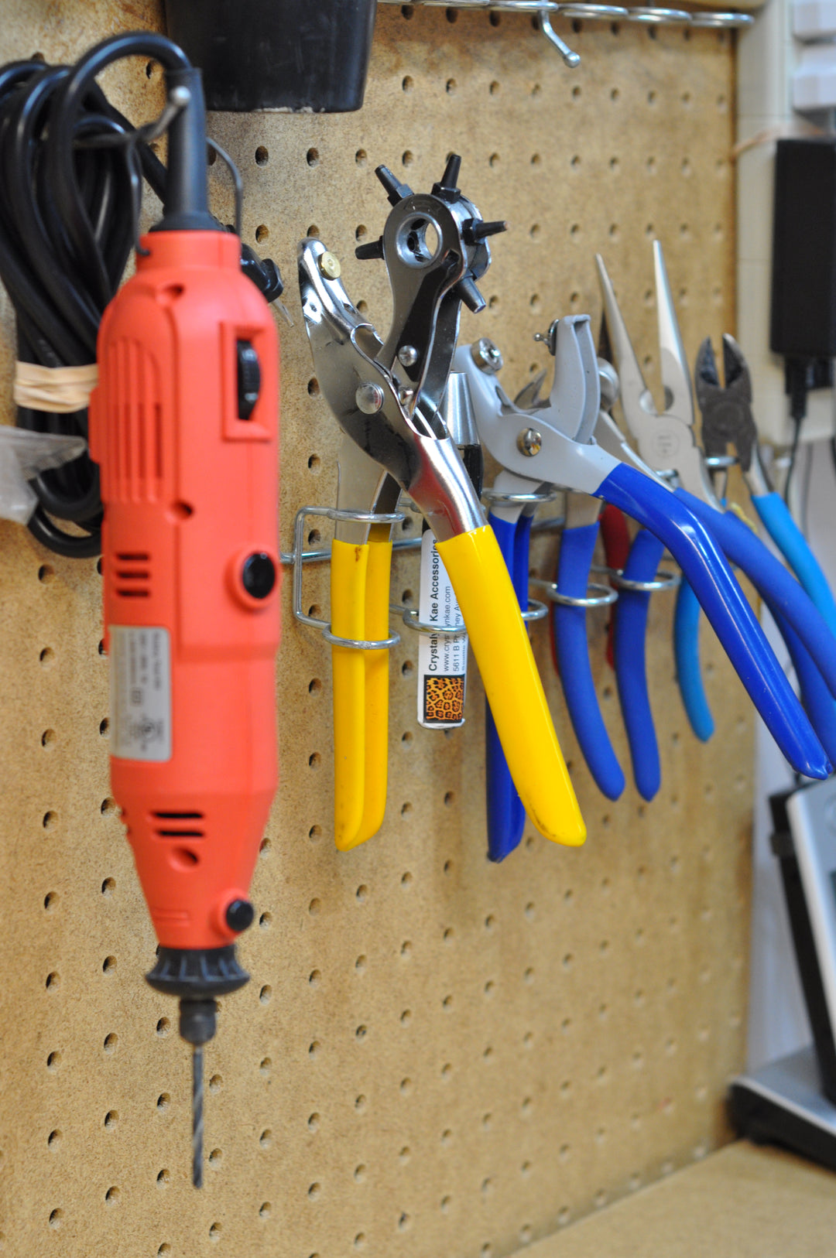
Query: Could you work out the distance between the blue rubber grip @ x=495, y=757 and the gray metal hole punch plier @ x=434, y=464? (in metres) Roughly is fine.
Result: 0.13
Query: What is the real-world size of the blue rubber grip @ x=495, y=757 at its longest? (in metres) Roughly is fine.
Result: 0.12
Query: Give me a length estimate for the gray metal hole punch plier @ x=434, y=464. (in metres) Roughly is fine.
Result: 0.22
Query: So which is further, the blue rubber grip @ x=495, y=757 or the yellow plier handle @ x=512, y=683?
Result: blue rubber grip
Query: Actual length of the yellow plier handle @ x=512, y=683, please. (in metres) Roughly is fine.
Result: 0.10
